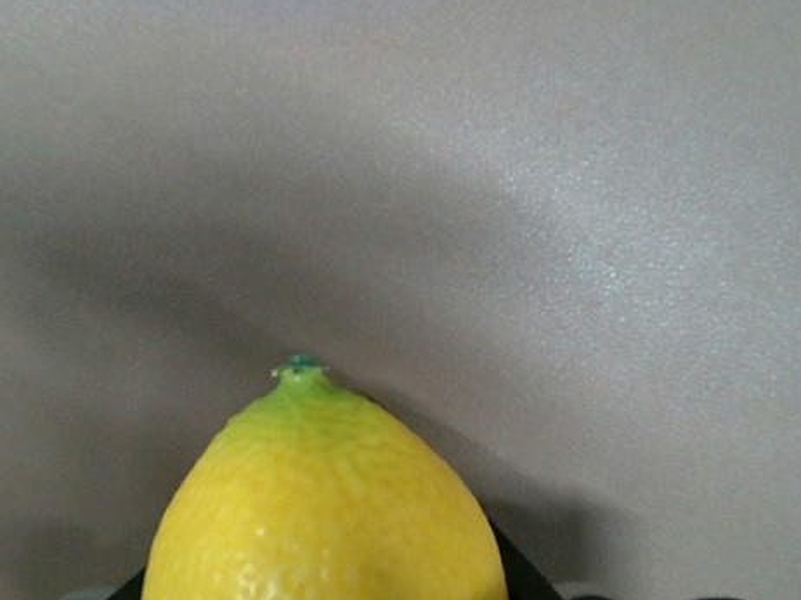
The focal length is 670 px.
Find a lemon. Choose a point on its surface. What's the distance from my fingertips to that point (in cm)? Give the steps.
Where the fingertips would meet: pixel (348, 533), depth ≈ 16.4 cm
Lemon: pixel (325, 567), depth ≈ 10.0 cm
Ahead = object depth - fingertip depth = 10.0 - 16.4 = -6.4 cm
Right of the fingertips ≈ 0.1 cm
Down from the fingertips ≈ -1.8 cm
Straight-line distance = √(ahead² + right² + down²) = √((-6.4)² + 0.1² + (-1.8)²) = 6.6 cm
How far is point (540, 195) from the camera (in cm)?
13.8
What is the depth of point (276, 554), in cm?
10.1
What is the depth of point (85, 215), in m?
0.14
